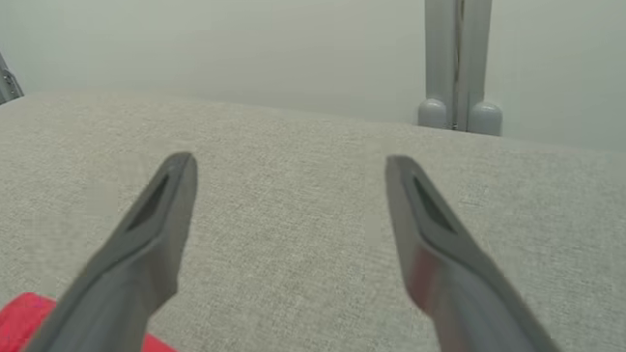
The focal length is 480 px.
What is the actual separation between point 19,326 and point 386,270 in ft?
0.579

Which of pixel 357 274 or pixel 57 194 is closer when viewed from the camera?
pixel 357 274

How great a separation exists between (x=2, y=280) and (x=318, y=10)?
51.4 cm

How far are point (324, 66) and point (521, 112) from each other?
10.81 inches

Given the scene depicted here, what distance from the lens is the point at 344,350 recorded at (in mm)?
233

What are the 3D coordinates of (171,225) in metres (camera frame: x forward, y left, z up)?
(0.088, 0.026, -0.009)

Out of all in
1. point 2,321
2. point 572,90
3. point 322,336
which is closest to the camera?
point 2,321

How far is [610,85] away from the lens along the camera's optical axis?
57.5cm

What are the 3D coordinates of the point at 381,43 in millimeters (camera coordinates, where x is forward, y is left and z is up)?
(653, -93, 182)

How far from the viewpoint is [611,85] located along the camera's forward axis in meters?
0.574

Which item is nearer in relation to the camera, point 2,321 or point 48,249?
point 2,321

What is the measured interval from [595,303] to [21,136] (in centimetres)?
48.9

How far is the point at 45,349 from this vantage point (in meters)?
0.063

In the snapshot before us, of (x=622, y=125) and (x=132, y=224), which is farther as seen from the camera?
(x=622, y=125)

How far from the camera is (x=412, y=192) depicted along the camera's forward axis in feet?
0.320

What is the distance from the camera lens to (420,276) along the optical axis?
89 mm

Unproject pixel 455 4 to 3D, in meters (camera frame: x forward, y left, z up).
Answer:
(0.588, -0.175, 0.213)

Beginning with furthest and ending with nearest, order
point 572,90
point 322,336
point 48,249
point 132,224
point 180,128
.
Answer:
1. point 572,90
2. point 180,128
3. point 48,249
4. point 322,336
5. point 132,224

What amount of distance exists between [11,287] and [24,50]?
2.955 feet

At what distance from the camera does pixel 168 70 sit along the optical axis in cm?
84.5

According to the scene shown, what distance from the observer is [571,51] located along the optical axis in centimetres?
56.8

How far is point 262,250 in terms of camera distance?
0.949ft

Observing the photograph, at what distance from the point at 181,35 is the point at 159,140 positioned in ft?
1.424
